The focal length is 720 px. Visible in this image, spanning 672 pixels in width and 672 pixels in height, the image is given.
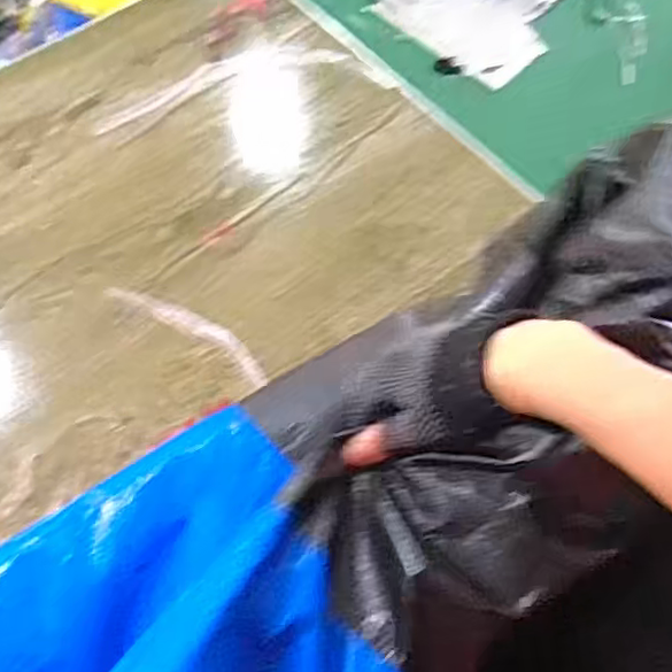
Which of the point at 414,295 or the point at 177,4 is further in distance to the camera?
the point at 177,4

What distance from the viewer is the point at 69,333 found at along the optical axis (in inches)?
20.10

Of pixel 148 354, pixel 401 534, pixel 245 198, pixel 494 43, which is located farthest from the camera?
pixel 494 43

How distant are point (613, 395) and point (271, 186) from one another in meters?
0.346

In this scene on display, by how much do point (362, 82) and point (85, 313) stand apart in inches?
12.24

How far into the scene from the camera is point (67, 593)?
0.390 metres

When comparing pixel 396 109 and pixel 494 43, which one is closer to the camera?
pixel 396 109

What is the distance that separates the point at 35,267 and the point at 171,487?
22.0 centimetres

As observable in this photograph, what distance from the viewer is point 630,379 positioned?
1.060 feet

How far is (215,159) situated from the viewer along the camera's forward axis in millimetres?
596

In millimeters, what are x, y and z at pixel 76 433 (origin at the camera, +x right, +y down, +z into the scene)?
(-174, 66, 476)

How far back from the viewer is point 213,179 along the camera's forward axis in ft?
1.926

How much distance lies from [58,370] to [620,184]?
383 millimetres

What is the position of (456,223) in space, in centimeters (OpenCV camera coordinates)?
(9.4, -8.6, 58.0)

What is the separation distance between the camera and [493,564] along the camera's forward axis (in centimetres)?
38.3

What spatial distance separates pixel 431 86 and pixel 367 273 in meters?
0.904

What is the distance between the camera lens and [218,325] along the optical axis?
51.5 centimetres

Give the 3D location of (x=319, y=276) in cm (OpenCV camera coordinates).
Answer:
(-1.2, -4.3, 55.1)

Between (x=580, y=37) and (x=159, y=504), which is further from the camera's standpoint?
(x=580, y=37)

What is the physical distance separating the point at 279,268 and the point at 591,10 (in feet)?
3.811

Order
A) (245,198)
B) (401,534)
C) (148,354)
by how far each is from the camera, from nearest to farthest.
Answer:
(401,534), (148,354), (245,198)

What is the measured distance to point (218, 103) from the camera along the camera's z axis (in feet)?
2.055

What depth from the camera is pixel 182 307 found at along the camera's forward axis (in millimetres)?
526
